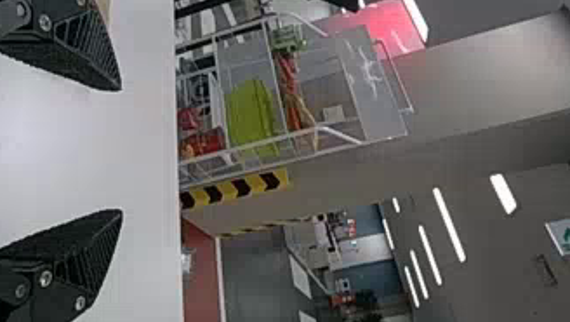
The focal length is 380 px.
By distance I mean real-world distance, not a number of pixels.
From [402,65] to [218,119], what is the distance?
127.4 cm

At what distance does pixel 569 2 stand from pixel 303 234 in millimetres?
5821

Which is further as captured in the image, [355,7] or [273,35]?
[355,7]

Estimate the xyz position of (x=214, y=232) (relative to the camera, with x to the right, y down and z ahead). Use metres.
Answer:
(-0.567, 0.568, 3.002)

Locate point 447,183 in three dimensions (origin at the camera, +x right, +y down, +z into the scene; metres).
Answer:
(1.189, 0.164, 2.871)

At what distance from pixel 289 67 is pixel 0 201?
1.76 meters

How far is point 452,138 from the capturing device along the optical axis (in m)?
2.27

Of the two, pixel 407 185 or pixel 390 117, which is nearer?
pixel 390 117

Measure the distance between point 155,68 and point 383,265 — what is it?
37.439 ft

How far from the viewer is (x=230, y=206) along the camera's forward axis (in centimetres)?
262.9

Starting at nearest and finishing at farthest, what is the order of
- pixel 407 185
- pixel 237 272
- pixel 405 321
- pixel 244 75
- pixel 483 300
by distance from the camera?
pixel 244 75
pixel 407 185
pixel 237 272
pixel 483 300
pixel 405 321

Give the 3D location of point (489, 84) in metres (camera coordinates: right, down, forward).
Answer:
(1.214, -0.459, 2.318)

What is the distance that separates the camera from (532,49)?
2.35 metres

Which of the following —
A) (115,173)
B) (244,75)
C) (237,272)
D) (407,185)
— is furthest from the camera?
(237,272)

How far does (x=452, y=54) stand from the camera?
2.45 m

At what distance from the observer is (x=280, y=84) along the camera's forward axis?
1835 millimetres

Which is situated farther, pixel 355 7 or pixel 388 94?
pixel 355 7

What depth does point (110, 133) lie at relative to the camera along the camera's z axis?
47.0 centimetres

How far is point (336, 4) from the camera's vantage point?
7.467 feet

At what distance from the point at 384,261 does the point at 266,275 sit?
7.36m

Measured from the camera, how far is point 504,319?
4.99 meters

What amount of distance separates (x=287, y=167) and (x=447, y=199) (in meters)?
4.45

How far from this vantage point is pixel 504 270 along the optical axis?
4.59 m
